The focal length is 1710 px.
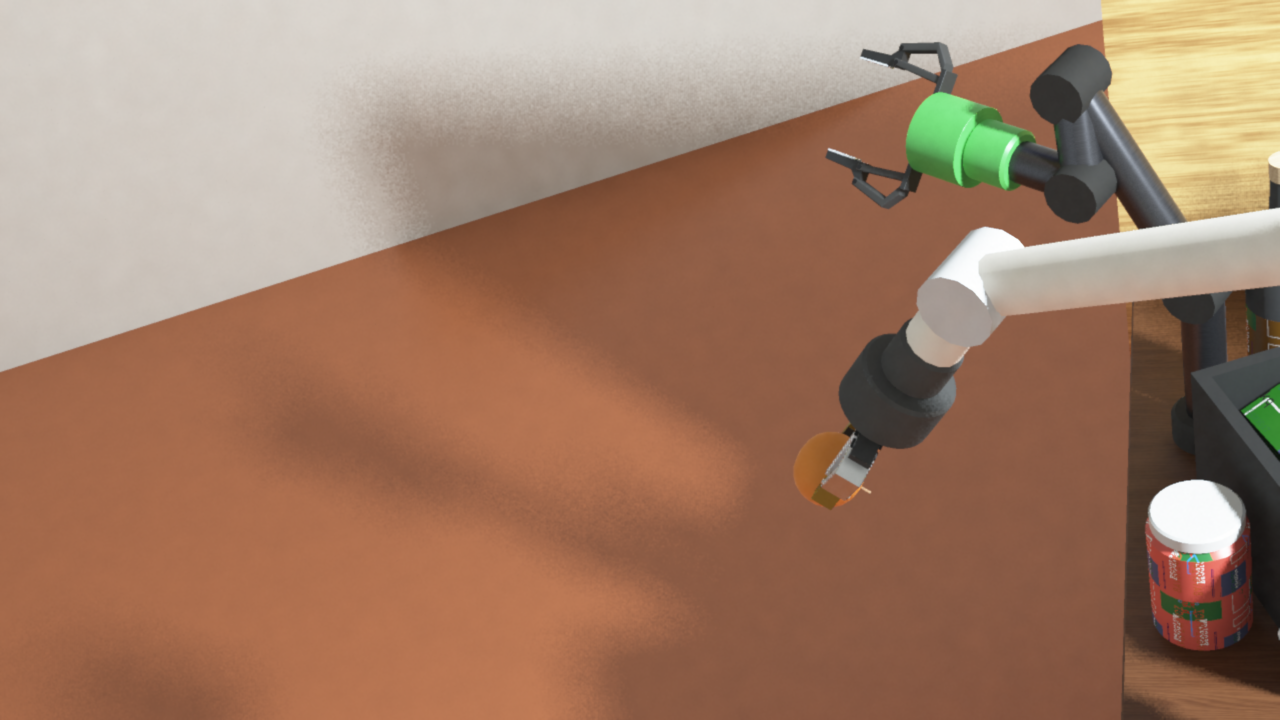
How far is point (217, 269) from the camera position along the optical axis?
3.865 m

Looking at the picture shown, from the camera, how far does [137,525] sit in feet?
10.795

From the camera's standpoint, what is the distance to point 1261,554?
146.0cm

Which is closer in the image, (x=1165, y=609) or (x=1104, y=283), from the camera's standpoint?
(x=1104, y=283)

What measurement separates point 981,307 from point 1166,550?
0.318 meters

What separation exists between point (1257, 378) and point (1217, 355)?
100mm

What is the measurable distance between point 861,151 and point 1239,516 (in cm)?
244.5

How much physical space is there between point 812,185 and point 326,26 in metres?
1.094

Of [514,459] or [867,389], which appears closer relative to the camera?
[867,389]

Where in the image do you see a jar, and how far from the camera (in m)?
[1200,565], 1.406 m

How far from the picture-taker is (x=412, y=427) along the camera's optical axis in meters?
3.338

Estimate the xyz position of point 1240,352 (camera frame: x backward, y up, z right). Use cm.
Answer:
(-177.3, 0.8, 62.4)

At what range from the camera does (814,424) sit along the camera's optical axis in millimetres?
3057

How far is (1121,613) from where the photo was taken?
2.536 metres

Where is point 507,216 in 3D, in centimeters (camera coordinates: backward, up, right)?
(-391.5, 32.9, -30.4)

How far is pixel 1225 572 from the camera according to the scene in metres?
1.412

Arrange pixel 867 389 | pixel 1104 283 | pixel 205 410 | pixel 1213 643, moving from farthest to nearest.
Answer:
pixel 205 410 > pixel 1213 643 > pixel 867 389 > pixel 1104 283

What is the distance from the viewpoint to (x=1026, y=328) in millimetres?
3136
